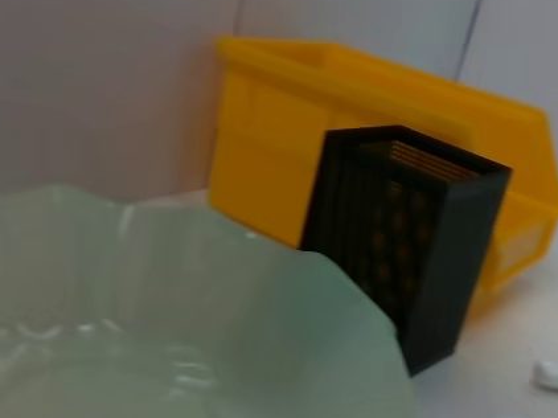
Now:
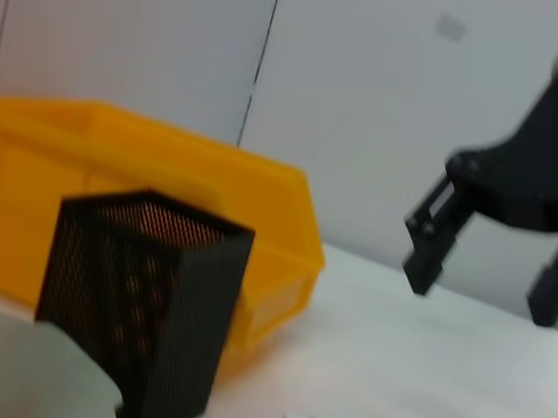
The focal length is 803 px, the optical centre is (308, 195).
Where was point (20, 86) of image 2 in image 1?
[262, 28]
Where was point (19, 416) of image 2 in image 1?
[293, 339]
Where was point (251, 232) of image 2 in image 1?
[507, 168]
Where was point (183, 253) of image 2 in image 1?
[450, 188]
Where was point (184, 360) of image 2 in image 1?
[442, 297]
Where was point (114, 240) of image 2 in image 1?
[378, 173]
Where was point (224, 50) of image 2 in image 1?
out of view
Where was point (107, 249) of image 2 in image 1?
[371, 183]
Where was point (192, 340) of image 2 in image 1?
[450, 278]
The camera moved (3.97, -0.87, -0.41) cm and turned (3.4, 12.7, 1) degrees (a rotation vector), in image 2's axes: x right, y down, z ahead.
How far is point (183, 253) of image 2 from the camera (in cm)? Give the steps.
Same point in image 1: (450, 188)
Lens distortion: small
With the camera's turn undone = (450, 188) rotated by (-3.4, -12.7, -1) degrees = (271, 235)
Parallax in x = 271 - 183 = 88 px
Pixels from centre = 271 - 308 = -37 px
Depth = (focal length × move right - pixels from centre × move ahead) / parallax = (803 × 3.97 - (-37) × (-0.41)) / 88 = (3187.91 - 15.17) / 88 = 3172.74 / 88 = 36.1 cm
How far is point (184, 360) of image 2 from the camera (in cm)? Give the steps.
Same point in image 1: (442, 297)
Lens distortion: small
With the camera's turn undone = (442, 297) rotated by (-3.4, -12.7, -1) degrees = (265, 344)
Parallax in x = 265 - 184 = 81 px
Pixels from centre = 265 - 308 = -43 px
Depth = (focal length × move right - pixels from centre × move ahead) / parallax = (803 × 3.97 - (-43) × (-0.41)) / 81 = (3187.91 - 17.63) / 81 = 3170.28 / 81 = 39.1 cm
